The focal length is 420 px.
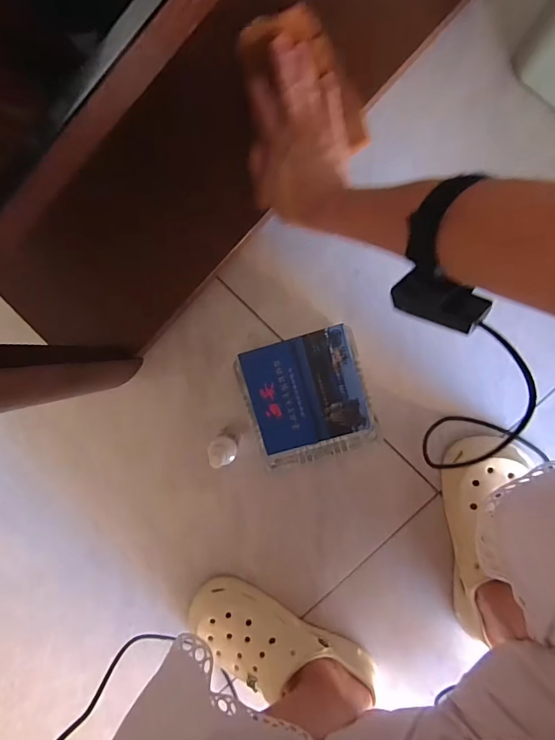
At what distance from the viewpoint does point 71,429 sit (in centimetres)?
55.6

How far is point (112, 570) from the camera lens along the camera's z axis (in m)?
0.58

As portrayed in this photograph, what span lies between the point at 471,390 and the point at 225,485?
0.34 meters

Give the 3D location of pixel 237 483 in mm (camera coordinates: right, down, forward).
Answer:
(-55, 155, 560)

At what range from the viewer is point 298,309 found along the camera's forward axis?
0.56 meters

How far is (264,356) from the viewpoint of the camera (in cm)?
48.1

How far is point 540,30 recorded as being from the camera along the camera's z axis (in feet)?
1.52

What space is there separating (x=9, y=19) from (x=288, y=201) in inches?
9.83

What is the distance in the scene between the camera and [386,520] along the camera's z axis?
0.56 m

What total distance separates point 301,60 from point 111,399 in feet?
1.45

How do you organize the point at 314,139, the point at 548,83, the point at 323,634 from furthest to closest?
1. the point at 323,634
2. the point at 548,83
3. the point at 314,139

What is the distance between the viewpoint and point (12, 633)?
58.2 centimetres

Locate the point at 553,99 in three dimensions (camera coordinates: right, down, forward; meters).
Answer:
(0.304, -0.300, 0.494)

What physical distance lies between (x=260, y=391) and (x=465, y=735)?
365 millimetres

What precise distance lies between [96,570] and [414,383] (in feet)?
1.70

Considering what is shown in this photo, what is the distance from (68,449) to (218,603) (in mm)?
291

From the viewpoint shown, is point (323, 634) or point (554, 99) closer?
point (554, 99)

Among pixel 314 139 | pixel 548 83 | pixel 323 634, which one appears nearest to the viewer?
pixel 314 139

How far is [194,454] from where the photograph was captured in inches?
22.05

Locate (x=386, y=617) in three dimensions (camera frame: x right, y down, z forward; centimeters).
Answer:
(14.4, 33.1, 55.9)

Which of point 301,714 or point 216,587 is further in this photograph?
point 216,587

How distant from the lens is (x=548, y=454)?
0.54 meters

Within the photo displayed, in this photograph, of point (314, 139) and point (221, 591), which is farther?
point (221, 591)
